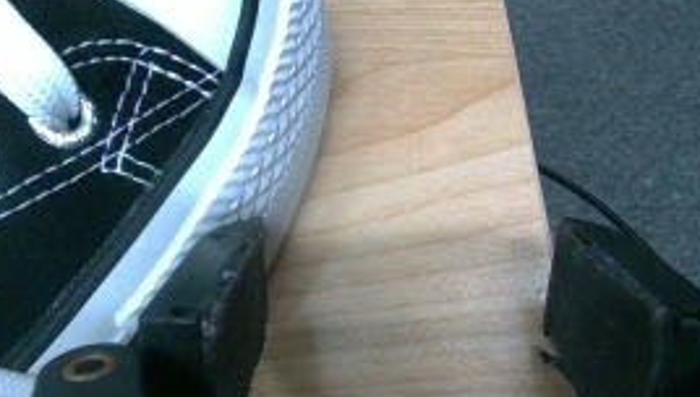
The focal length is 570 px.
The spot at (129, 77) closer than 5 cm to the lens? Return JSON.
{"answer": false}
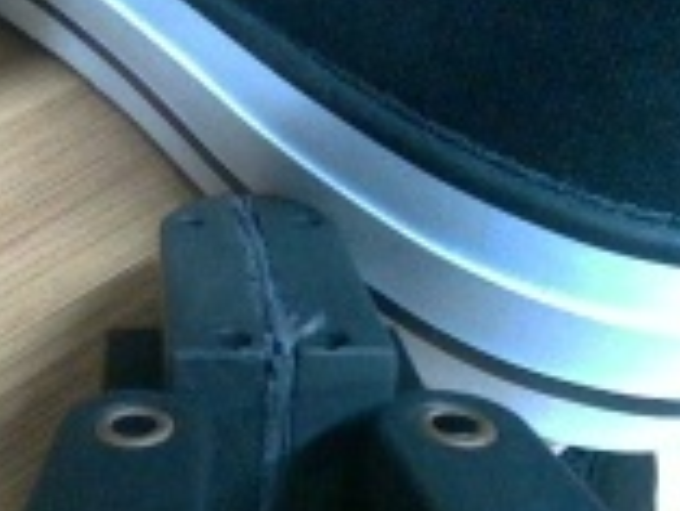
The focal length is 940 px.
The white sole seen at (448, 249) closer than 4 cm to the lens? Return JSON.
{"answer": false}
